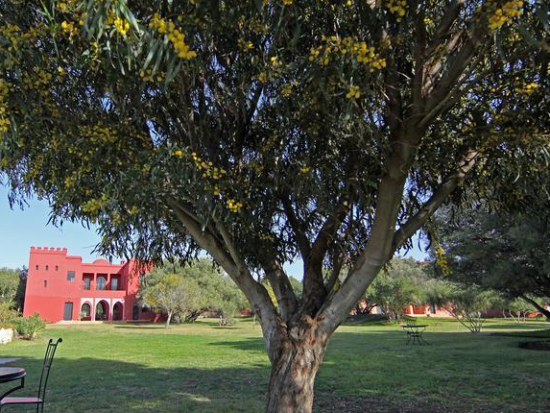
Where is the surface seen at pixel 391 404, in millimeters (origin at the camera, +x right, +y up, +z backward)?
(1970, -3449, -9053)

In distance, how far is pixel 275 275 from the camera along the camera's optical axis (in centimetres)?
540

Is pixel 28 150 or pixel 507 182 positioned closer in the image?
pixel 28 150

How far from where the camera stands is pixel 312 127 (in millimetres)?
4845

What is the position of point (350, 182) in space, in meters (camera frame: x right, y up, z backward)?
(0.72, 0.24, -5.06)

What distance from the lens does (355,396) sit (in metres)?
9.78

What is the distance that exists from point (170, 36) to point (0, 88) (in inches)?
50.2

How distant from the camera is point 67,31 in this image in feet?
10.1

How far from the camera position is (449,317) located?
63.0 meters

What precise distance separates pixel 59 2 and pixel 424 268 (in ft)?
83.8

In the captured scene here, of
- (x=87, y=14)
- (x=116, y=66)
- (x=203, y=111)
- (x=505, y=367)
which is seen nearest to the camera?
(x=87, y=14)

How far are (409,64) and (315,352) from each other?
2.99 meters

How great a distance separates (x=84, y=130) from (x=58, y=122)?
0.79ft

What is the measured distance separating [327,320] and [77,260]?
2210 inches

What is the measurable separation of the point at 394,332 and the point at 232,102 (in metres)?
30.9

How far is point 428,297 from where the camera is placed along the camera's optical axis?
5259cm

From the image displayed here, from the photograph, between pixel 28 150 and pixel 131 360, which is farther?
pixel 131 360

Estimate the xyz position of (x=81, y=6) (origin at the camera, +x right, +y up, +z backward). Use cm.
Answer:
(-104, 107, -256)

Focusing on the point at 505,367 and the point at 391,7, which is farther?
the point at 505,367

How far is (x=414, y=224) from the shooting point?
510cm

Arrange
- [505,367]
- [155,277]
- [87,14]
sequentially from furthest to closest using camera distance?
[155,277], [505,367], [87,14]

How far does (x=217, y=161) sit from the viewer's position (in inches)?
201

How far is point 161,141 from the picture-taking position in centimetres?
506
